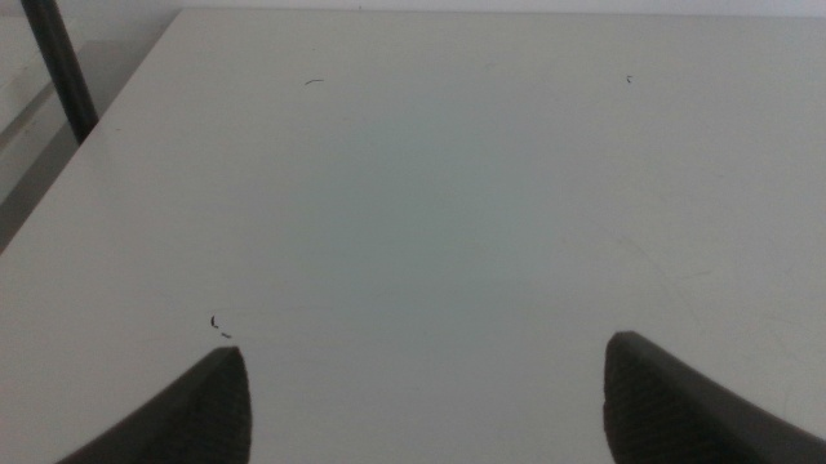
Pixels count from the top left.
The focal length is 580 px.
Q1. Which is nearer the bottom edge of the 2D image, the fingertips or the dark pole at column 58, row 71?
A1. The fingertips are nearer the bottom of the 2D image than the dark pole at column 58, row 71.

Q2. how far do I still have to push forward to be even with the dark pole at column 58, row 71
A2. 29.9 cm along the approach axis.

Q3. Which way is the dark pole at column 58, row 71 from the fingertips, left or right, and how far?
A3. Roughly 23.7 cm left.

